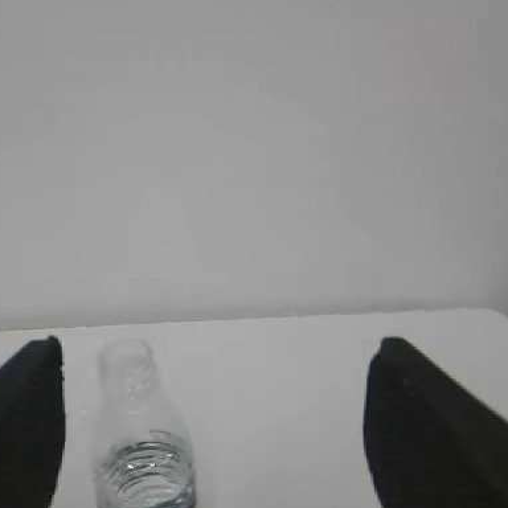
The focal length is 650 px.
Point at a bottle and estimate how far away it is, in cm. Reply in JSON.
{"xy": [144, 476], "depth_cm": 34.8}
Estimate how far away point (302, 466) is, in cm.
47.7
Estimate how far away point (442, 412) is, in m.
0.09
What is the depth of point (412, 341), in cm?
59.8
